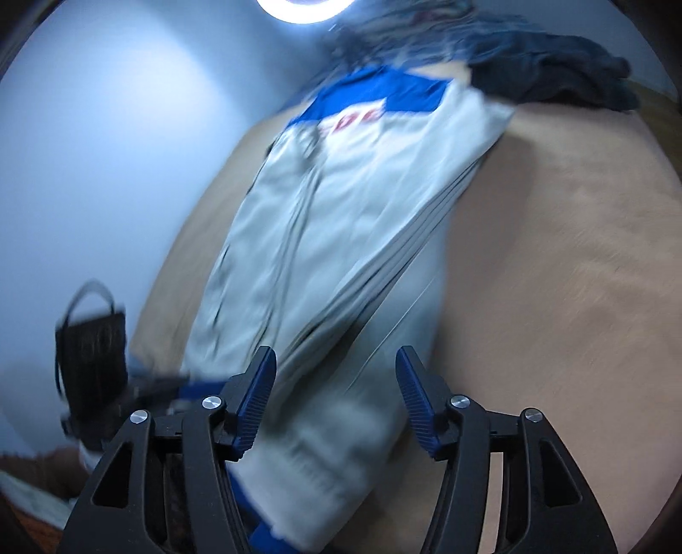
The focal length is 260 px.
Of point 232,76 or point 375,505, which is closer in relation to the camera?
point 375,505

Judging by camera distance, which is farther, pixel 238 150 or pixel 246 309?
pixel 238 150

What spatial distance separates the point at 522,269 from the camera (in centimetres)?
16.3

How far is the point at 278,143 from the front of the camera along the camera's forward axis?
1.298 feet

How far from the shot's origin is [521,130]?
8.09 inches

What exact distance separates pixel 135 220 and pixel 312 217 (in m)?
0.512

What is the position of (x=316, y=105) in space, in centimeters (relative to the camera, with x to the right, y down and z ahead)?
(-4.4, -38.6, 48.3)

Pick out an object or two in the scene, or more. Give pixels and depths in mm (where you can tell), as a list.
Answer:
- dark garment (553, 76)
- jacket (341, 204): 286 mm

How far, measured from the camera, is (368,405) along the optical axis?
17.7cm

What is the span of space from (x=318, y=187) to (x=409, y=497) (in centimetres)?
34.0

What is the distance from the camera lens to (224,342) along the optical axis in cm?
26.8

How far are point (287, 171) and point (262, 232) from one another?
0.345ft

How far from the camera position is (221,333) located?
10.90 inches

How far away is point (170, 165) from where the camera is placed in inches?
21.17

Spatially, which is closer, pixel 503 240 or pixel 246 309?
pixel 503 240

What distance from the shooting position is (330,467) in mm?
164

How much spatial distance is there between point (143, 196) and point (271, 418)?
0.610 metres

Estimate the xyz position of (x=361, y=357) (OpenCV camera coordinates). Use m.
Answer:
(0.020, 0.060, 0.199)
